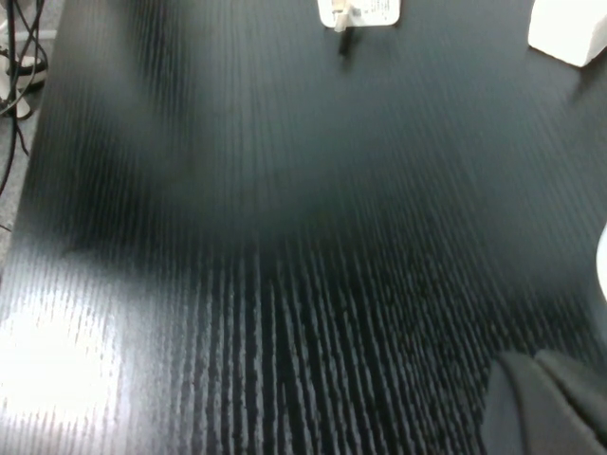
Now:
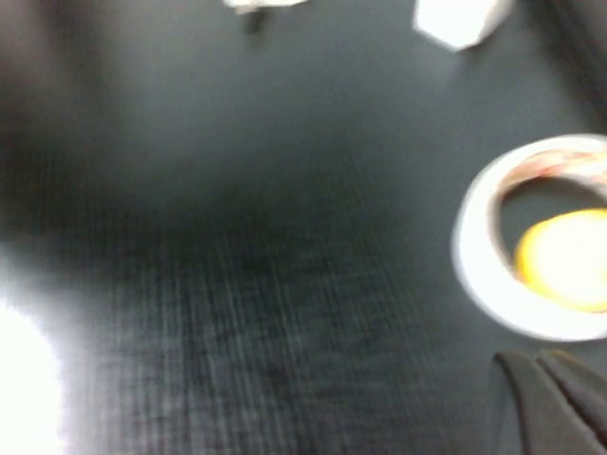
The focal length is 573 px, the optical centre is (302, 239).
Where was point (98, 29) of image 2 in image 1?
[192, 48]
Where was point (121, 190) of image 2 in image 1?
[210, 201]
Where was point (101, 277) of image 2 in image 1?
[184, 289]
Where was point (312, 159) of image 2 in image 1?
[414, 176]
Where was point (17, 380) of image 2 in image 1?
[89, 395]
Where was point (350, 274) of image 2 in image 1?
[461, 299]
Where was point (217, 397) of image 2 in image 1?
[306, 430]
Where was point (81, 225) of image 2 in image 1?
[166, 235]
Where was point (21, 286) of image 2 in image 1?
[101, 295]
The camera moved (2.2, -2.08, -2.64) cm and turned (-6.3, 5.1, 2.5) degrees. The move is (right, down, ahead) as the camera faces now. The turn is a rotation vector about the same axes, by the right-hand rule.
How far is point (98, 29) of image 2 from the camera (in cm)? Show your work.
In image 1: (192, 48)
Lens distortion: small
Without the rotation = (192, 48) rotated by (6.3, -5.1, -2.5) degrees = (121, -24)
Disparity in y = -24 - 29 = -53 px
Pixels from centre = -24 - 239 = -263 px
Depth = (focal length * move down - pixels from centre * move ahead) / disparity = (573 * (-2.08) - (-263) * (-2.64)) / (-53) = (-1191.84 - 694.32) / (-53) = -1886.16 / (-53) = 35.6 cm
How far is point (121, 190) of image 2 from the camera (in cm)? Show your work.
In image 1: (210, 201)
Lens distortion: small
Without the rotation = (210, 201) rotated by (6.3, -5.1, -2.5) degrees = (152, 141)
Disparity in y = 141 - 190 = -49 px
Pixels from centre = 141 - 239 = -98 px
Depth = (focal length * move down - pixels from centre * move ahead) / disparity = (573 * (-2.08) - (-98) * (-2.64)) / (-49) = (-1191.84 - 258.72) / (-49) = -1450.56 / (-49) = 29.6 cm
